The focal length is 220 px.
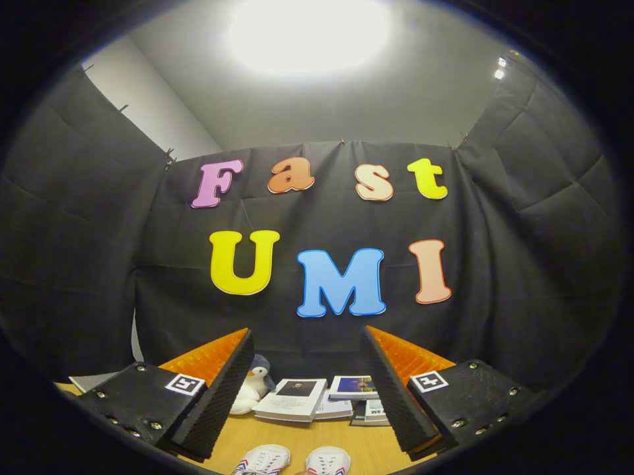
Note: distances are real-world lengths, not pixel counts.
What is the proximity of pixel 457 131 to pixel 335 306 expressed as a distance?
9.282ft

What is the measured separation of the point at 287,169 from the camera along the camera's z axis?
107.4 centimetres

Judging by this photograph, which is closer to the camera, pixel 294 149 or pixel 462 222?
pixel 462 222

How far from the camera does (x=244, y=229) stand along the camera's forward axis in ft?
3.10

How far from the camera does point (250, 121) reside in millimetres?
2150

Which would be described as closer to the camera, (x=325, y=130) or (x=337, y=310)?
(x=337, y=310)

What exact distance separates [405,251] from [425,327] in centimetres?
37.5

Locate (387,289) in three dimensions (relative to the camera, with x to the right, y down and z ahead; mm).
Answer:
(278, 233, 797)

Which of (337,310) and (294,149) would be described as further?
(294,149)

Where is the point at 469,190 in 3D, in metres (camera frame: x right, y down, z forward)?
(0.763, -0.274, 0.867)

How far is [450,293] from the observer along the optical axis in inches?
29.66

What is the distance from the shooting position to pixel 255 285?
2.759 ft

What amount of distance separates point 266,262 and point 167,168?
3.331ft

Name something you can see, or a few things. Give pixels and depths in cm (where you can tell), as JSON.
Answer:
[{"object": "small plush penguin", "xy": [253, 389], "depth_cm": 47.9}, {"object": "wooden table", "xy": [333, 439]}]

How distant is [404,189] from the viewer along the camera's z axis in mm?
966

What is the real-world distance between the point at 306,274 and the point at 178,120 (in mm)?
2284

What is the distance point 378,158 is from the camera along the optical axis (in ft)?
3.49

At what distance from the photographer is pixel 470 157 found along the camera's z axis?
92.3 centimetres
